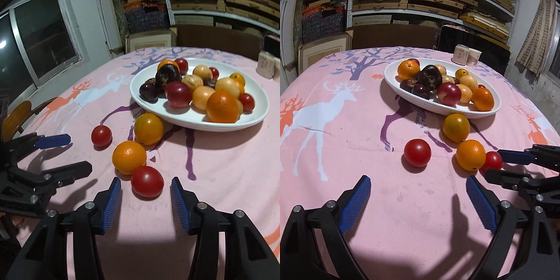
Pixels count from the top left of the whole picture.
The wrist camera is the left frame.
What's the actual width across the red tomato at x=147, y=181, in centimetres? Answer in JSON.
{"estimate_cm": 3.2}

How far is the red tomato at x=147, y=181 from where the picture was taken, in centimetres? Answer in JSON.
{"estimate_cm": 11.7}

